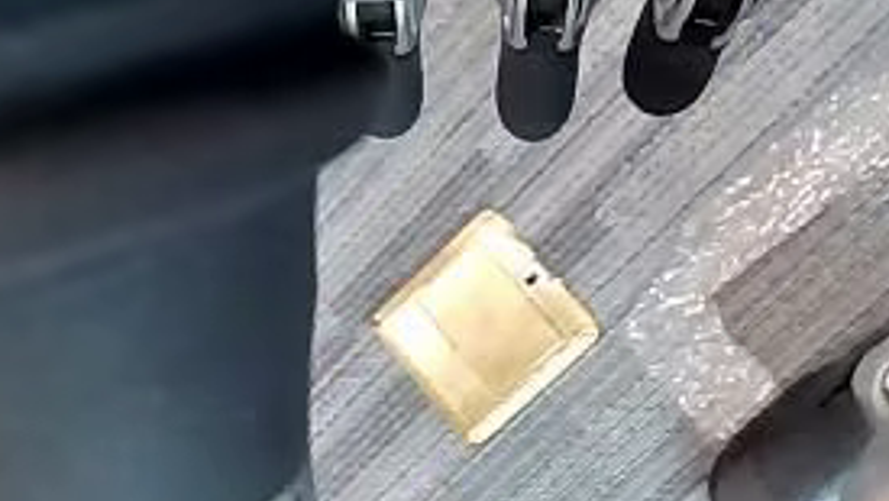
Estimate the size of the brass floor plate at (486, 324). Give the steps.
Actual size ≈ 11.0 cm
Endpoints: (418, 386), (547, 269)
Size in the image = √((547 − 418)² + (386 − 269)²) = 174 px
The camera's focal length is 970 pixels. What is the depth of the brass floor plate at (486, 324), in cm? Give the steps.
Distance = focal length × actual size ÷ size in the image = 970 × 11.0 ÷ 174 = 61.3 cm
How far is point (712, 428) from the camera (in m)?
0.568
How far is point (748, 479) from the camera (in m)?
0.562
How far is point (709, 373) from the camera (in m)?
0.568
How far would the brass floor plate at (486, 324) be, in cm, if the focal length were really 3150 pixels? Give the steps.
Distance = focal length × actual size ÷ size in the image = 3150 × 11.0 ÷ 174 = 199.1 cm
